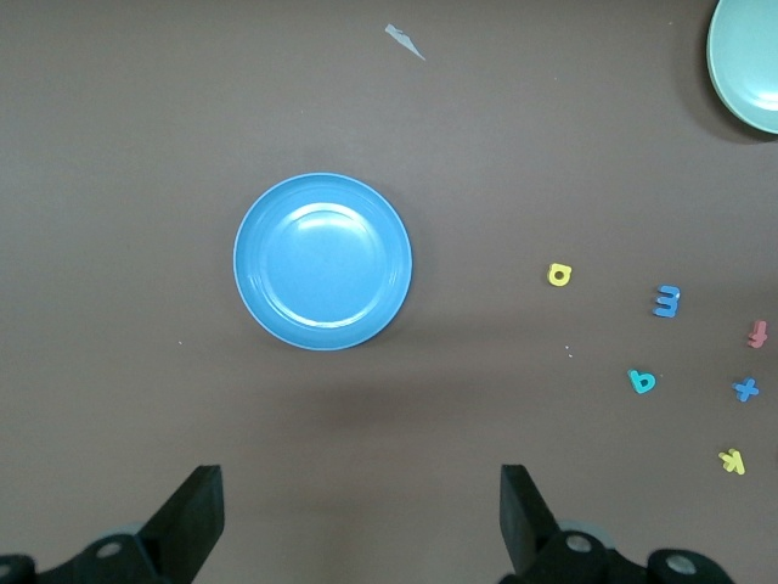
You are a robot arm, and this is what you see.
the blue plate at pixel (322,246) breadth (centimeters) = 19.7
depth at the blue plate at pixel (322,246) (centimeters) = 53.5
